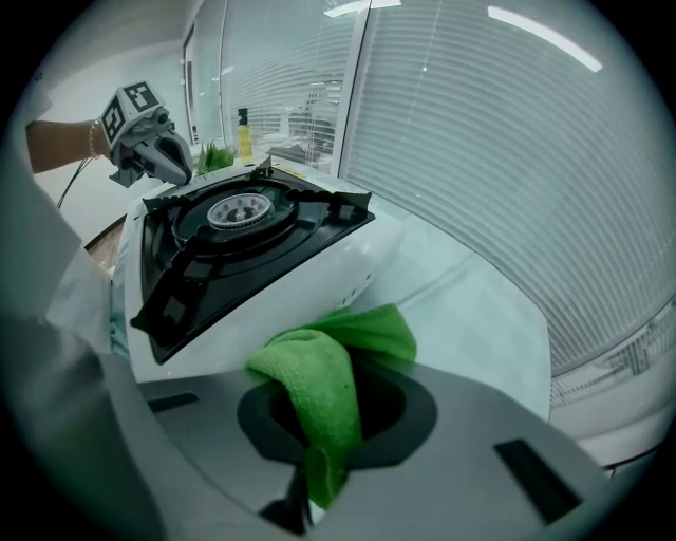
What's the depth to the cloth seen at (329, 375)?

6.5 cm

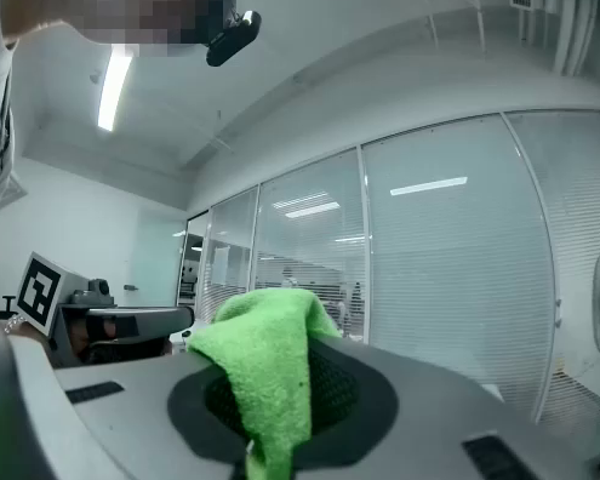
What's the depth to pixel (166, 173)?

272.5 cm

